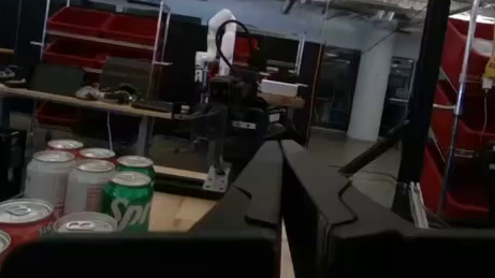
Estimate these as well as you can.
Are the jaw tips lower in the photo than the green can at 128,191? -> No
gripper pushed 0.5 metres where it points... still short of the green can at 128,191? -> No
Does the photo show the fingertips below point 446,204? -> No
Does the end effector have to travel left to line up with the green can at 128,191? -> Yes
